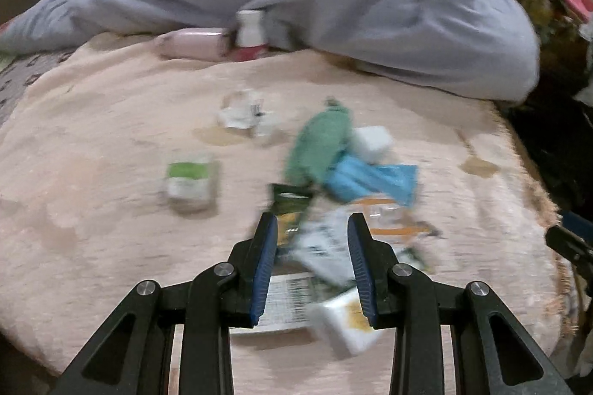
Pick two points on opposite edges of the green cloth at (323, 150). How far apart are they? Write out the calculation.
True size ≈ 5.8 cm
Edge pixels: (299, 131), (337, 162)
Size in pixels = √((337 - 299)² + (162 - 131)²) = 49 px
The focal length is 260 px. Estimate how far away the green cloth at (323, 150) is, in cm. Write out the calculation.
Distance from the camera = focal length · true size / size in pixels = 260 · 5.8 / 49 = 30.8 cm
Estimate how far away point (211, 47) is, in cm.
42.5
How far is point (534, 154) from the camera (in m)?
1.060
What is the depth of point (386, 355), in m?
0.181
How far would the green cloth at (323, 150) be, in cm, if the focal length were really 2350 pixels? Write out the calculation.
Distance from the camera = focal length · true size / size in pixels = 2350 · 5.8 / 49 = 278.2 cm
